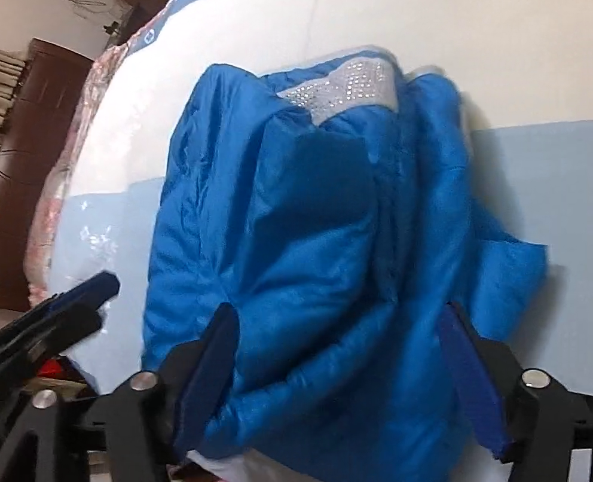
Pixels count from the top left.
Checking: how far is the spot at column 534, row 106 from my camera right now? 19.1 cm
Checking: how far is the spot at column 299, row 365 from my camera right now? 16.9 cm
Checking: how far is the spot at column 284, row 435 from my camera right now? 20.9 cm
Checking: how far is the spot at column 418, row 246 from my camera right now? 17.8 cm
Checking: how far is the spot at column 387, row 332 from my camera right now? 17.7 cm
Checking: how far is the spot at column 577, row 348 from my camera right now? 15.4 cm
